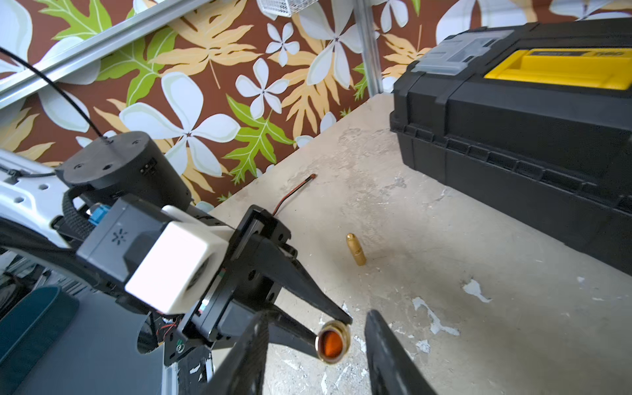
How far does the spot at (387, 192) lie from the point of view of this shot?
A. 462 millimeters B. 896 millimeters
A

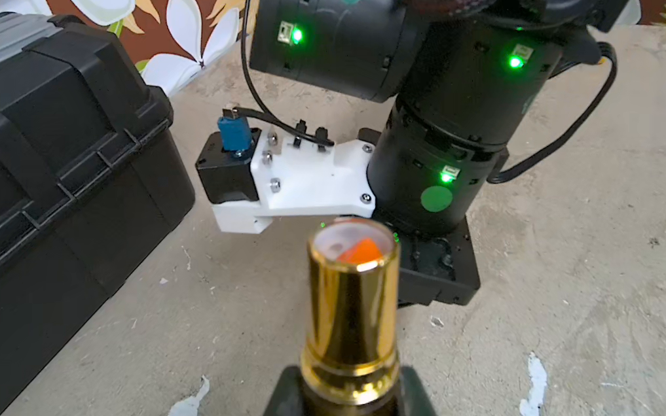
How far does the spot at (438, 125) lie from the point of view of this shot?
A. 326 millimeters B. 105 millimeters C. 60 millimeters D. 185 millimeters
D

